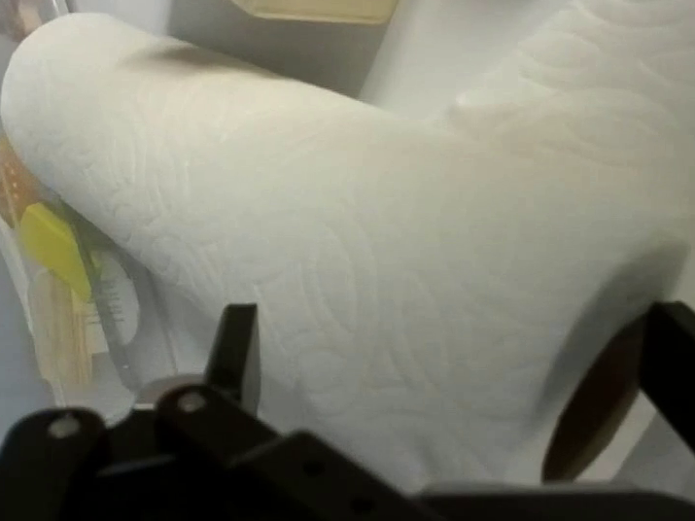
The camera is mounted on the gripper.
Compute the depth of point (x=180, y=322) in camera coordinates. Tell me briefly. 35.1 cm, roughly.
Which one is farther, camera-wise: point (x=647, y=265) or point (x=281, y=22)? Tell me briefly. It's point (x=281, y=22).
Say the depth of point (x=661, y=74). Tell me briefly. Maybe 19.2 cm.
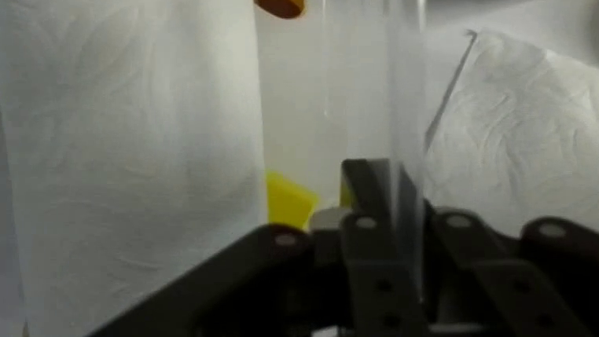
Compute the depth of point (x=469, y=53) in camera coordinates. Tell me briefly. 27.6 cm, roughly.
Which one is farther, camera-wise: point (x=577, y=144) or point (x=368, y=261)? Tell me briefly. It's point (x=577, y=144).
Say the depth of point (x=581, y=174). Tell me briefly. Maybe 28.7 cm.
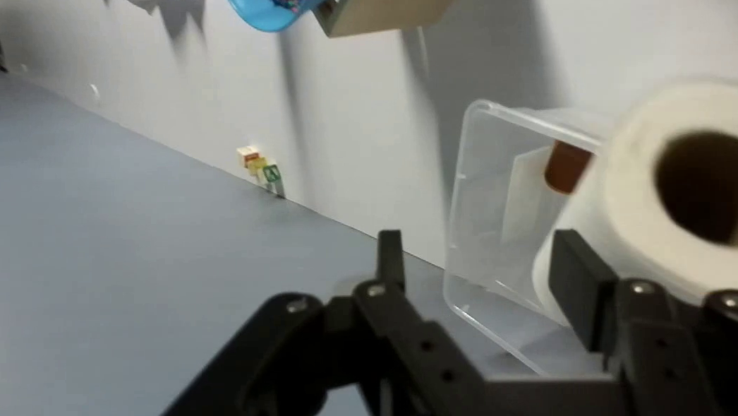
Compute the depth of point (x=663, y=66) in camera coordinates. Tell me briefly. 39.1 cm, roughly.
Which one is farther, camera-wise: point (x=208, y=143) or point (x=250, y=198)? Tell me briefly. It's point (x=208, y=143).
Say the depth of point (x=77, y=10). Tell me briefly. Maybe 165.8 cm.
